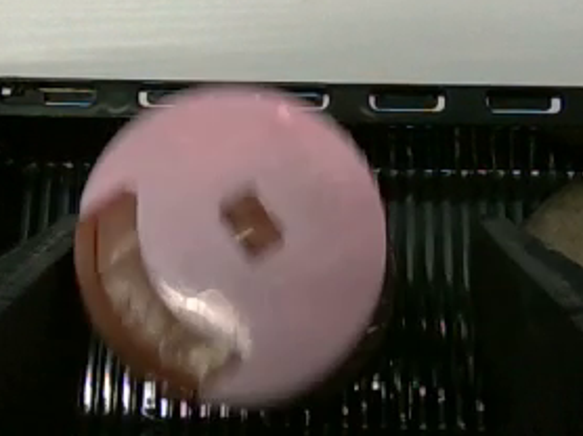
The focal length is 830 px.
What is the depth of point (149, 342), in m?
0.116
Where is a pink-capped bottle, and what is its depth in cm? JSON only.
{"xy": [231, 242], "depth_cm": 12.0}
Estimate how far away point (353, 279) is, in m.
0.119
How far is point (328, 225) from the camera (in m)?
0.121
